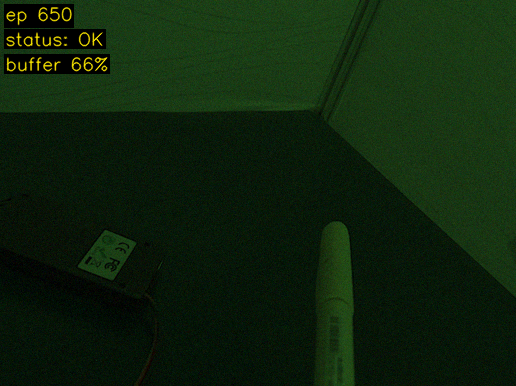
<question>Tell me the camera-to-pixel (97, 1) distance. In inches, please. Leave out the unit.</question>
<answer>22.2</answer>
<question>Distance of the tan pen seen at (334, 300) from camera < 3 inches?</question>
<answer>no</answer>
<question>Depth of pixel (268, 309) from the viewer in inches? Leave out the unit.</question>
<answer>18.2</answer>
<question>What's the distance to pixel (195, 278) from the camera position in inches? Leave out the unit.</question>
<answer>18.3</answer>
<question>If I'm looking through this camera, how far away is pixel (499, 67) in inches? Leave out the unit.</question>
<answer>25.8</answer>
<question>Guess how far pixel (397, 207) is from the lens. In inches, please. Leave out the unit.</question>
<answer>27.8</answer>
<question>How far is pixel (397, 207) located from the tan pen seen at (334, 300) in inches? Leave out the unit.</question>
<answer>23.7</answer>
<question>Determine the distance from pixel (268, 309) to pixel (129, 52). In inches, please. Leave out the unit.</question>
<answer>14.8</answer>
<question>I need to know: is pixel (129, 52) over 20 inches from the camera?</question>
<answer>yes</answer>
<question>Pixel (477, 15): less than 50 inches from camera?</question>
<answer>yes</answer>
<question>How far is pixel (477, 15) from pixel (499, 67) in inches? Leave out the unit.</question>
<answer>3.5</answer>
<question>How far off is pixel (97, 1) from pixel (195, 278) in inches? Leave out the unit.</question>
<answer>13.2</answer>
